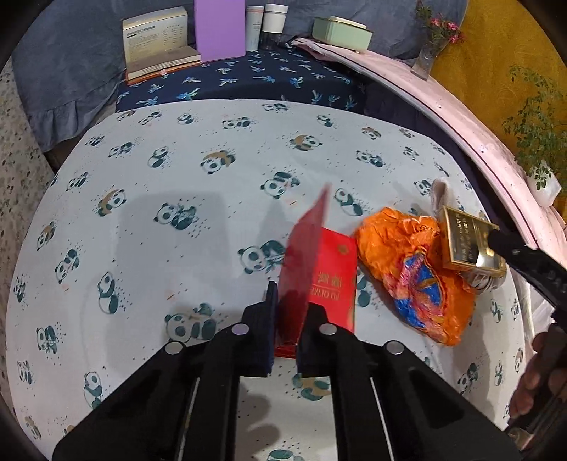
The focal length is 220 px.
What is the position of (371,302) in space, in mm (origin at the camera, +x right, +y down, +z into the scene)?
(64, 54, 147)

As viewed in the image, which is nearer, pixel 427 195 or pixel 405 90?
pixel 427 195

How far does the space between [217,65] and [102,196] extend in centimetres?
50.1

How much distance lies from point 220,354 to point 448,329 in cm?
17.2

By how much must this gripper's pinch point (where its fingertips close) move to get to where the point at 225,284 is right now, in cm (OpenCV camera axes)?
(-3.9, 0.2, 1.0)

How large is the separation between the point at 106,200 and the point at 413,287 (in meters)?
0.281

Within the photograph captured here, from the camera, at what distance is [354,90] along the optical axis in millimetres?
563

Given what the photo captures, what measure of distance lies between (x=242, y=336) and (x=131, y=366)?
0.336ft

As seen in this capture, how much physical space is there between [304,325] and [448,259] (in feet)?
0.439

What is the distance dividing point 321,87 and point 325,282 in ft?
1.871

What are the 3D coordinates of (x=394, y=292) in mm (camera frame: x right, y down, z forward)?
(78, 44, 136)

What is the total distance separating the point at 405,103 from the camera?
517 millimetres

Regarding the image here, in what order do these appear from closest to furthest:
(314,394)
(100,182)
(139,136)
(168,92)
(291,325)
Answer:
(291,325) < (314,394) < (100,182) < (139,136) < (168,92)

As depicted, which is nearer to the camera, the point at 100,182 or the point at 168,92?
the point at 100,182

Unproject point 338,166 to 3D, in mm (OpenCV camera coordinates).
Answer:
(58, -67, 221)

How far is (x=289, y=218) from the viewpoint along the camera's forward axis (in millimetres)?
177

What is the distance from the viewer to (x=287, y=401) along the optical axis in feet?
0.344

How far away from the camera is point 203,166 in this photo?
19.6 cm

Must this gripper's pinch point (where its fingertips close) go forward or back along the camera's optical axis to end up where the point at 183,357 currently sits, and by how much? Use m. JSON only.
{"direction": "back", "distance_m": 0.069}

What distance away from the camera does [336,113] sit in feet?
0.963

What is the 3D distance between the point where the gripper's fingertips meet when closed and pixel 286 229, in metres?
0.053

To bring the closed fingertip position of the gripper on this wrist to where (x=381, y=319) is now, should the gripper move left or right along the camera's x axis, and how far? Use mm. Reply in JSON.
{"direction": "right", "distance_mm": 72}

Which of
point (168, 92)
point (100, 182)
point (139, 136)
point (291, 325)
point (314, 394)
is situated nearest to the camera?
point (291, 325)

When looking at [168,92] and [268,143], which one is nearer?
[268,143]

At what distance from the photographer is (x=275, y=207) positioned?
0.181m

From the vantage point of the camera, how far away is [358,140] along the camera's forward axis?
0.846 feet

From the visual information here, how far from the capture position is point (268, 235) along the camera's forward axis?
0.543ft
